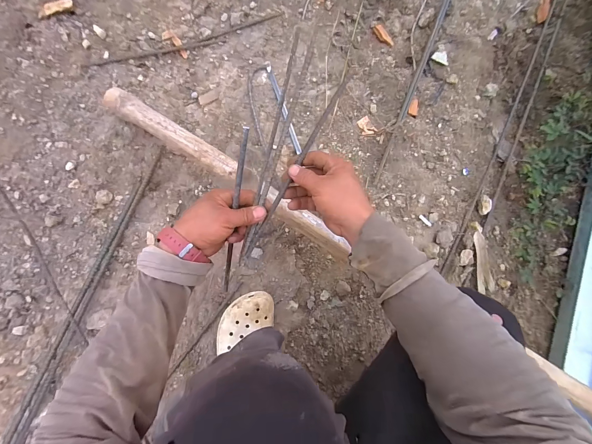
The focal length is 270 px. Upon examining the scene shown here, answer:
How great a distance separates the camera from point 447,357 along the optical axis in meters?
0.277

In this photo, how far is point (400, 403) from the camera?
33.9 cm

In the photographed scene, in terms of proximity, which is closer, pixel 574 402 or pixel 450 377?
pixel 450 377

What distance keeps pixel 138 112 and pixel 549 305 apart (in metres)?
1.017

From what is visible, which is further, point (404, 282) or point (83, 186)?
point (83, 186)

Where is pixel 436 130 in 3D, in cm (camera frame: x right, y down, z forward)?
(37.8, -24.6, 73.7)

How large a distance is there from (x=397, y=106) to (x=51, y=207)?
820 mm

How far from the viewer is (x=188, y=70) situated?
64.3cm

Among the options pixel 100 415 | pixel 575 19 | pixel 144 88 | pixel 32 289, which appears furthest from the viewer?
pixel 575 19

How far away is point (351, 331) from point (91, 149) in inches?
27.08

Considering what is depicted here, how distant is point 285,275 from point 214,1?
683 mm

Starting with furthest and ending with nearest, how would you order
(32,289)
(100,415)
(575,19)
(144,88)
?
(575,19)
(144,88)
(32,289)
(100,415)

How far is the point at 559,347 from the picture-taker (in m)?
0.619

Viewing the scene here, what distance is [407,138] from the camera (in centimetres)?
71.6

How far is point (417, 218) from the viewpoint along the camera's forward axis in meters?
0.686

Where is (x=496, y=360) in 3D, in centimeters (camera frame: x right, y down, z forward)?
(18.9, 13.1, 25.6)

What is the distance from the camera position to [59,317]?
0.528m

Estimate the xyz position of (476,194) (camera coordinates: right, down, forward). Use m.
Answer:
(0.473, -0.071, 0.717)

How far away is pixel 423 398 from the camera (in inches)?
13.09

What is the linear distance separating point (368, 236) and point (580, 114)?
81.7 centimetres

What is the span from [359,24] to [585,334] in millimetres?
992

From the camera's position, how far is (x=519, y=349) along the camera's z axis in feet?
0.864

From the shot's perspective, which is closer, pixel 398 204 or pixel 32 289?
pixel 32 289
